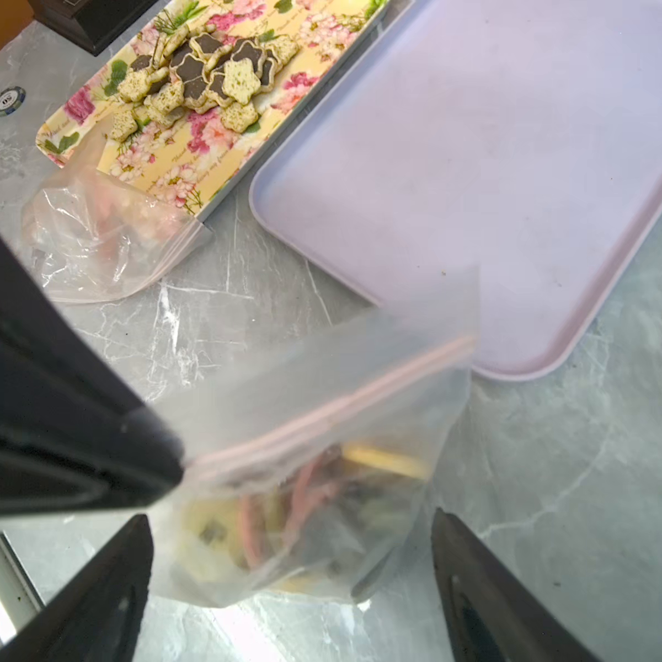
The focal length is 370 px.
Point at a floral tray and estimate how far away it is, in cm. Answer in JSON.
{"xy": [181, 161], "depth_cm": 31.0}
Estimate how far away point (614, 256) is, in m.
0.208
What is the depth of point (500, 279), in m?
0.217
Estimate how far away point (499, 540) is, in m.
0.176
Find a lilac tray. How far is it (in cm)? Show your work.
Position in the image: (505, 141)
Edge pixels: (388, 30), (660, 211)
Span in the image = √((660 − 388)² + (211 − 30)²) = 327 px
Physical span ≈ 23.0 cm
Depth = focal length × physical span ÷ span in the image = 370 × 23.0 ÷ 327 = 26.0 cm
